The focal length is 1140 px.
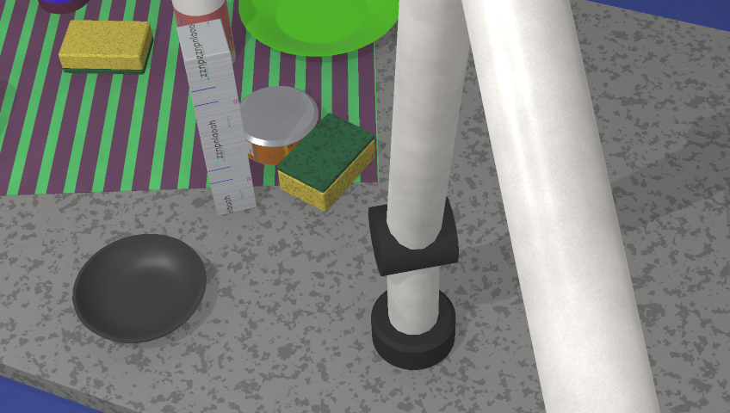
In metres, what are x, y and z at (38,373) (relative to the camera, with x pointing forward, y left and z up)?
(0.987, 0.284, -0.145)

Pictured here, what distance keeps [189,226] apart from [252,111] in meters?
0.135

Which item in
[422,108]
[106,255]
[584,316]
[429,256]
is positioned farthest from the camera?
[106,255]

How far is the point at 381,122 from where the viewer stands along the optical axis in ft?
3.829

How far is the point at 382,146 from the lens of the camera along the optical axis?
1.145 m

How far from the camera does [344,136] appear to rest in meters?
1.108

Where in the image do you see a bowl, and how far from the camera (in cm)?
[139,288], 103.7 cm

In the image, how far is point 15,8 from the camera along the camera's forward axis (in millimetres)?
1305

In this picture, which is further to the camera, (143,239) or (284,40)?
(284,40)

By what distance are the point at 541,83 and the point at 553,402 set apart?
121 millimetres

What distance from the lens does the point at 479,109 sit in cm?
117.4

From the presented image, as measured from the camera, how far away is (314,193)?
3.535 ft

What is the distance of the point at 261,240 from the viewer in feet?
3.520

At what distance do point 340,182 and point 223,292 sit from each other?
155mm

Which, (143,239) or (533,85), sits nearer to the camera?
(533,85)

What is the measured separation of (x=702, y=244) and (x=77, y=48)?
672 mm

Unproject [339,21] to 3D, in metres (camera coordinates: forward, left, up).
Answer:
(1.264, 0.028, 0.206)

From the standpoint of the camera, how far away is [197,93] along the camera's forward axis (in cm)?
96.9
